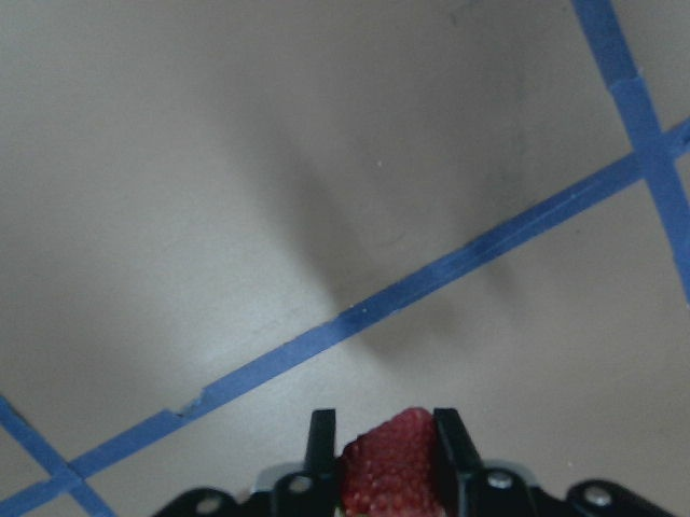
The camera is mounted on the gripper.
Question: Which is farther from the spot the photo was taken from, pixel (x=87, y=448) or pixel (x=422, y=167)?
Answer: pixel (x=87, y=448)

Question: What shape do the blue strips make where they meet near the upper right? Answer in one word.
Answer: Cross

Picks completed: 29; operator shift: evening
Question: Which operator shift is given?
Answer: The operator shift is evening.

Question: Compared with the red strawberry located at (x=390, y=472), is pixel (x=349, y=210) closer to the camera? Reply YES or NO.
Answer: NO

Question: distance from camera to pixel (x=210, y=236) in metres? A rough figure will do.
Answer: 0.17 m

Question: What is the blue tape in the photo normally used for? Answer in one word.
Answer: Sticking

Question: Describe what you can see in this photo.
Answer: A black gripper at the bottom edge has a bumpy red object between its fingers. Below it is a plain greyish surface with strips of blue tape on it and some soft shadows.

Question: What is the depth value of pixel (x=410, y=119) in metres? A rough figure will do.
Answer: 0.15 m

